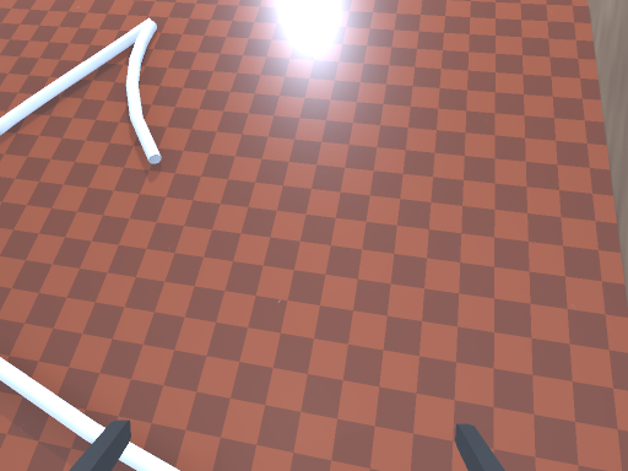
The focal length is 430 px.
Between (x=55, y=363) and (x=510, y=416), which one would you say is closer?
(x=510, y=416)

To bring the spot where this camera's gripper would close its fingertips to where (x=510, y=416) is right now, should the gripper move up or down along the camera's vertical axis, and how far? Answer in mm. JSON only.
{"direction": "down", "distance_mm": 19}

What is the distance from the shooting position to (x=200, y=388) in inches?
6.95

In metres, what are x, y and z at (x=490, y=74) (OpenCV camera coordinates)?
(0.097, -0.089, 0.238)

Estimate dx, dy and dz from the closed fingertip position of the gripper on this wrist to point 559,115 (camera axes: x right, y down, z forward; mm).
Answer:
(132, -111, 111)

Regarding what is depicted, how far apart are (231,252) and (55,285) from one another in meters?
0.084

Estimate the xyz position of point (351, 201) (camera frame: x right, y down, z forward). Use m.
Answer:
(0.018, -0.016, 0.209)

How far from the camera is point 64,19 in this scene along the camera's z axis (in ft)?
0.945

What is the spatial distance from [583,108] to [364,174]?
4.69 inches

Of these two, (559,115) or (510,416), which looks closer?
(510,416)

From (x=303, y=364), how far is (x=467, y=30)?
0.213m

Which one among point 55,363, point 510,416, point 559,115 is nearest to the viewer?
point 510,416

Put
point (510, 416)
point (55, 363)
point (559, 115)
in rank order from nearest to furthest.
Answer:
point (510, 416), point (55, 363), point (559, 115)

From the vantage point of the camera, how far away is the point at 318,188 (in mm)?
214

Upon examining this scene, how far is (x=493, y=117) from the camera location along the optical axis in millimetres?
225

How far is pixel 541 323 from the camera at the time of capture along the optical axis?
0.581 feet

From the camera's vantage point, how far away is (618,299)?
0.587 feet

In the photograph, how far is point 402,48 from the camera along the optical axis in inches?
9.89

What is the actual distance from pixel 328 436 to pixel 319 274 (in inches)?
2.61

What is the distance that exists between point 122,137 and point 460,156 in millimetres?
182

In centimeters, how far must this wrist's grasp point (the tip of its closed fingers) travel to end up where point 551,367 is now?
11.5

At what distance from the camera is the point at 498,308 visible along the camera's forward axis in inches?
7.13

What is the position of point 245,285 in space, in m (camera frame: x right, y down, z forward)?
(-0.031, 0.022, 0.195)

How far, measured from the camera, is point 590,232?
0.632ft

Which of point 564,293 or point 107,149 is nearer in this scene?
point 564,293

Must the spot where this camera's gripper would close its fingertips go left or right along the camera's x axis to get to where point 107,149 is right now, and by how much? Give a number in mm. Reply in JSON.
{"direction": "left", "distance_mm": 108}

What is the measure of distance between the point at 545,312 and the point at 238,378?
130 mm
